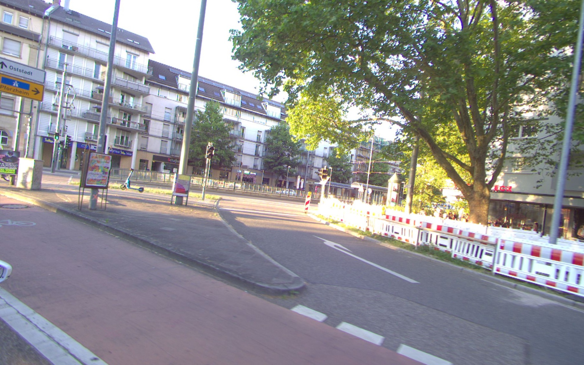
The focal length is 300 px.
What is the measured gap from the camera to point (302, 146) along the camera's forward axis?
6986 centimetres

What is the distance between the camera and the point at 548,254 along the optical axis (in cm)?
715

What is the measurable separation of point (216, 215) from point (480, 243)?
8847mm

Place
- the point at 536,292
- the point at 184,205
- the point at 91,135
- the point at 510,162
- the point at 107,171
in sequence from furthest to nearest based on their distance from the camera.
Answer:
the point at 91,135 > the point at 510,162 > the point at 184,205 > the point at 107,171 > the point at 536,292

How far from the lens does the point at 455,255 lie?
9.31 metres

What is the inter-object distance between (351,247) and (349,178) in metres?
61.5

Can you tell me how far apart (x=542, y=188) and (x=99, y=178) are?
1124 inches

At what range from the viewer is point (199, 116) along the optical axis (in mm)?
55370

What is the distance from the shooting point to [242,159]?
60902mm

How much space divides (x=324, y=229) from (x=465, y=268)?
5860 mm

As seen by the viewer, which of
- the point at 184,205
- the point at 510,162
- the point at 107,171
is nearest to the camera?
the point at 107,171

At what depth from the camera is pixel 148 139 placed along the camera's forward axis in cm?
5069

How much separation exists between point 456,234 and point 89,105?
4905 cm

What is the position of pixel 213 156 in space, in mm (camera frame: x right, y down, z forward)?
(-4827, -1987, 18266)

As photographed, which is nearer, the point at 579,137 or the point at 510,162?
the point at 579,137

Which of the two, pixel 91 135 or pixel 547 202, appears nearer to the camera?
pixel 547 202

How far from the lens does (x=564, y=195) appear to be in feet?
72.1

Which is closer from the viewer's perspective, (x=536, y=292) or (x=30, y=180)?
(x=536, y=292)

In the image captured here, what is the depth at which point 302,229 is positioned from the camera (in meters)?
11.8

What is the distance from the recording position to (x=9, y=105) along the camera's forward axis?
123ft

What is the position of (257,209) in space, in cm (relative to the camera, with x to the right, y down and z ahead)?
(-217, 110, 1812)

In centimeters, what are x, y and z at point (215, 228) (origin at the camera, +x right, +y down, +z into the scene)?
(-217, 101, 838)

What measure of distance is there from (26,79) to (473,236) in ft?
54.2
